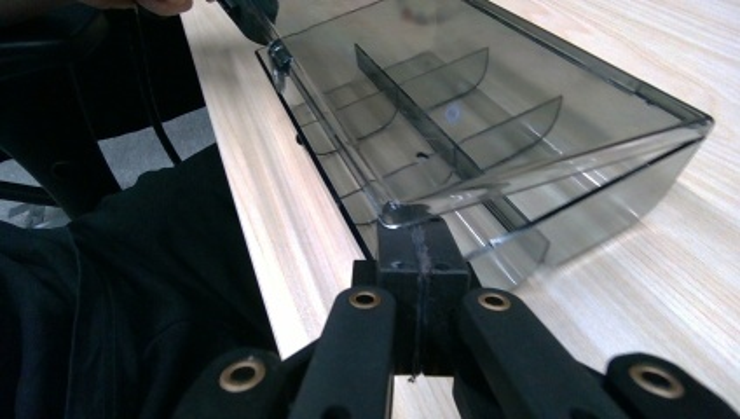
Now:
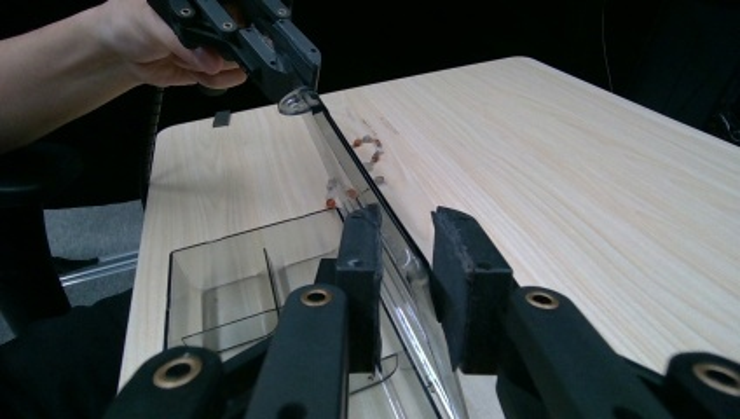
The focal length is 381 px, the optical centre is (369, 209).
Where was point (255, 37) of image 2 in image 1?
out of view
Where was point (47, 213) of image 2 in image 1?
hidden
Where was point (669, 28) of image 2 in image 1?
out of view
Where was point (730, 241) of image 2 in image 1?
out of view
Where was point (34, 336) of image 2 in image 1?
[111, 203]
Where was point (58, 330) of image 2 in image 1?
[134, 195]
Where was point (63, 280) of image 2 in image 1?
hidden
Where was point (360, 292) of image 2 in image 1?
on the gripper
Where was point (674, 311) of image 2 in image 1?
out of view
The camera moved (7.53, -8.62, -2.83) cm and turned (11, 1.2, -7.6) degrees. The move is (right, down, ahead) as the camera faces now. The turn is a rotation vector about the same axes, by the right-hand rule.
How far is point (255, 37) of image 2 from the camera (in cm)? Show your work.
Same point in image 1: out of view, so can't triangulate
Depth: about 20.4 cm
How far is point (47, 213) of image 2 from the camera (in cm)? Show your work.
Same point in image 1: hidden, so can't triangulate
Depth: about 136.6 cm
